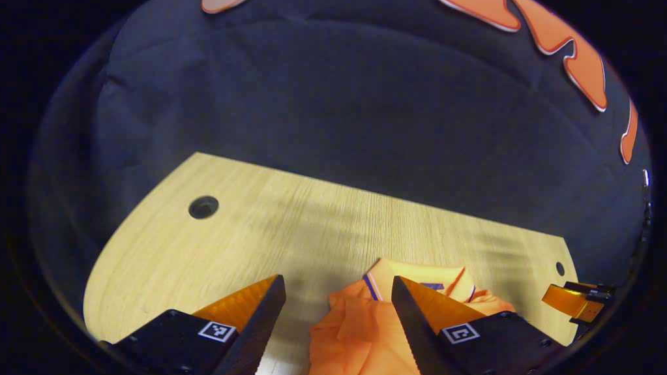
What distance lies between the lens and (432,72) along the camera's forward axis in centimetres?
21.4

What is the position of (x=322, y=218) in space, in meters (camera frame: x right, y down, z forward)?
(-0.018, 0.057, 0.330)

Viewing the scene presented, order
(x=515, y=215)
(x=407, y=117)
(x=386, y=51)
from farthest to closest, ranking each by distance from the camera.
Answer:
(x=515, y=215)
(x=407, y=117)
(x=386, y=51)

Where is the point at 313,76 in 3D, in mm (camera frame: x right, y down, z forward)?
(-30, -182, 262)

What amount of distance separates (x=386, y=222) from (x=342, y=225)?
78mm

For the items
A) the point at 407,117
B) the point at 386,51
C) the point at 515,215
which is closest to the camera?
the point at 386,51

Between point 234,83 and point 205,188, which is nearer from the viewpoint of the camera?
point 234,83

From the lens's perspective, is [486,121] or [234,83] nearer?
[486,121]

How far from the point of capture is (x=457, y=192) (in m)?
0.344

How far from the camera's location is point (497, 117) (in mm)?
218

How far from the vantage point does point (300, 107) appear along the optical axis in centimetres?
30.4

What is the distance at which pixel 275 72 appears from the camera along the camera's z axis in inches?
10.48

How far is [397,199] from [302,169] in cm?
19.6

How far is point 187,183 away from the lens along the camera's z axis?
34.2 cm

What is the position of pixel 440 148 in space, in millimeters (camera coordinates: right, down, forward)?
(169, -72, 295)

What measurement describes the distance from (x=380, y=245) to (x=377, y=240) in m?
0.012

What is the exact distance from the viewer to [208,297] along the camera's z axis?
0.625ft

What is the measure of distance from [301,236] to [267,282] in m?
0.170

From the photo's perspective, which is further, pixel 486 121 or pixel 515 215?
pixel 515 215

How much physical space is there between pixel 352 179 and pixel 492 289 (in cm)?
34.6

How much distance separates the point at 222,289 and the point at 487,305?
0.362 meters

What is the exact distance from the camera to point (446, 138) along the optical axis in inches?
10.97

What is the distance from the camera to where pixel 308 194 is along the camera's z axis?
0.371 metres
